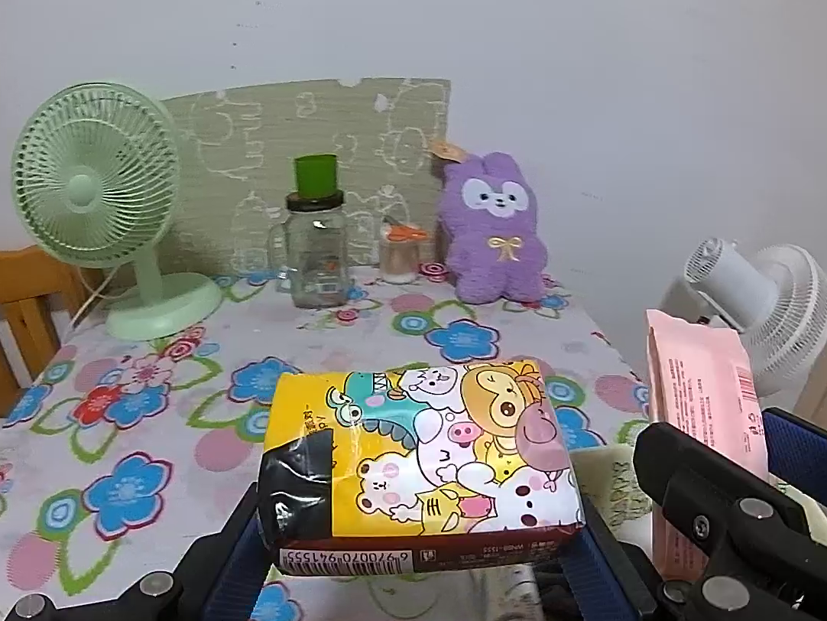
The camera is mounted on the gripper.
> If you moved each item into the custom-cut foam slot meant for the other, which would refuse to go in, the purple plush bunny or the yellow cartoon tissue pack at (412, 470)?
the purple plush bunny
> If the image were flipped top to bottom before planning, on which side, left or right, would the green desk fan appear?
left
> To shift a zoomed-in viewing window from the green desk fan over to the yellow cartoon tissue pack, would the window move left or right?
right
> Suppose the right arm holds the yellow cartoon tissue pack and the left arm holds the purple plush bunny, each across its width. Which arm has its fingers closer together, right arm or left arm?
right arm
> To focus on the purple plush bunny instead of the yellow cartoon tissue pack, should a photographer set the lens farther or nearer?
farther
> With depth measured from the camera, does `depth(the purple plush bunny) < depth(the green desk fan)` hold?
no
